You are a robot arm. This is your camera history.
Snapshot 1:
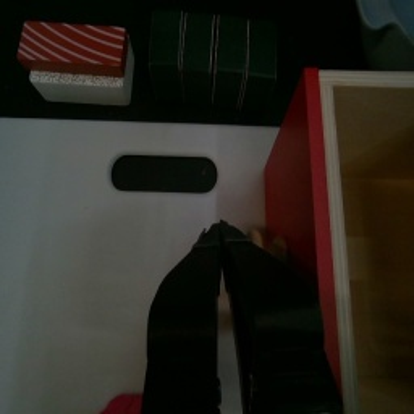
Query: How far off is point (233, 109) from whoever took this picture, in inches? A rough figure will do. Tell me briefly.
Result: Somewhere near 8 in.
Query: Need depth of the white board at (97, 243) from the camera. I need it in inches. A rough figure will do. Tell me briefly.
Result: Looks like 7 in.
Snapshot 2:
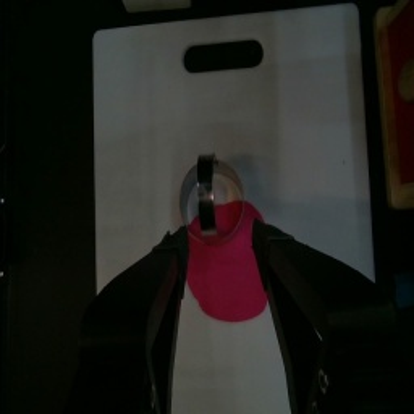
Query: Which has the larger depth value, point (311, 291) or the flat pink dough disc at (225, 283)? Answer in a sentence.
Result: I think the flat pink dough disc at (225, 283).
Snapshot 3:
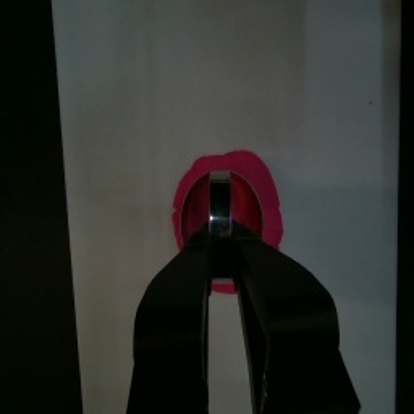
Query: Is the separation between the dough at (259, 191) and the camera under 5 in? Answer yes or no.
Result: No.
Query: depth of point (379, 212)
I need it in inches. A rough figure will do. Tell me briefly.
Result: Estimated at 8 in.
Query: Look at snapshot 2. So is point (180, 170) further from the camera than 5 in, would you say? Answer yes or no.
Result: Yes.
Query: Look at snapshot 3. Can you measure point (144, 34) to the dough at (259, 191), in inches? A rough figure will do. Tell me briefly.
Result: Straight line: 5 in.
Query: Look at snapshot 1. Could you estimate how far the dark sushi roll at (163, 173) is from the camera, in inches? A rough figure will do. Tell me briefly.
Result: Around 8 in.
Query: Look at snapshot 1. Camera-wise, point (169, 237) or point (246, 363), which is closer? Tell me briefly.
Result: Point (246, 363), it seems.
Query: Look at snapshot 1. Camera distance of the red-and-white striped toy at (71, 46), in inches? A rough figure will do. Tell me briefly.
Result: Roughly 7 in.
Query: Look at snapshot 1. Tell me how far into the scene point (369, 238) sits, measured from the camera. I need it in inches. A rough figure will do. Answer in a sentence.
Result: It's roughly 7 in from the lens.
